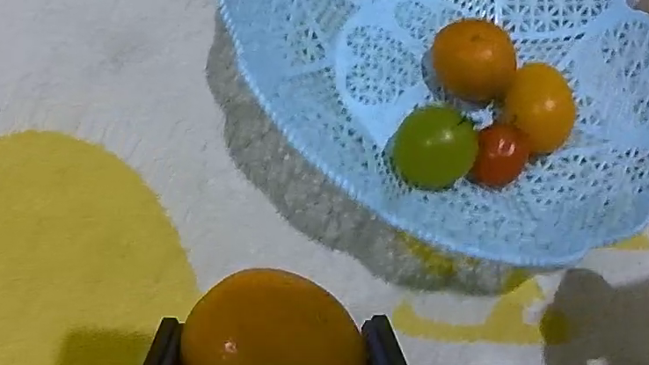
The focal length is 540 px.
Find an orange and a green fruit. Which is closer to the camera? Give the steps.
Orange: at (272, 353), depth ≈ 9.9 cm
Green fruit: at (433, 147), depth ≈ 20.2 cm
Comparison: 9.9 < 20.2
Closer: orange
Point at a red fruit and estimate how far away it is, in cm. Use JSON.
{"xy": [501, 158], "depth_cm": 21.1}
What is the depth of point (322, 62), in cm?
24.0
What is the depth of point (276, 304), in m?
0.104
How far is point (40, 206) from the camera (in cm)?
21.4
